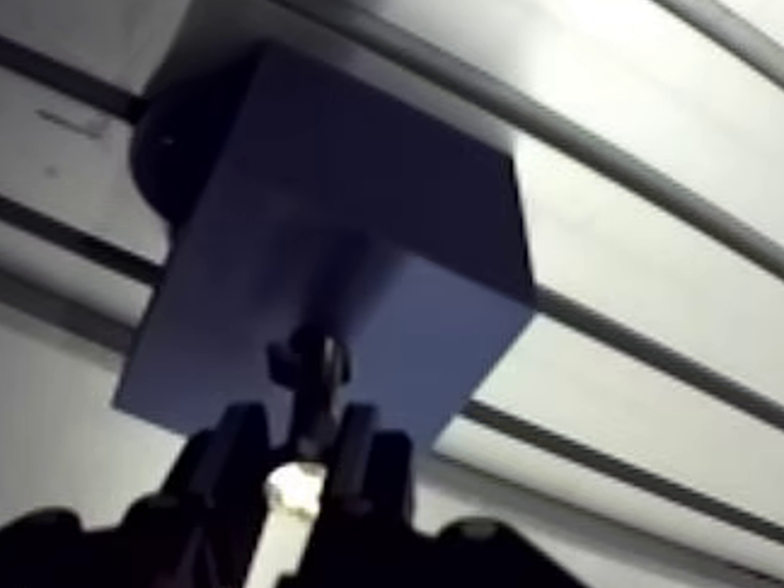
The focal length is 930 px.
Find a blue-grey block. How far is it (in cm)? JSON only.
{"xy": [335, 202], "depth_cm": 18.5}
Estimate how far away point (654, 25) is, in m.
0.23
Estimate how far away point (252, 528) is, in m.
0.16
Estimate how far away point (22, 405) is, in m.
0.29
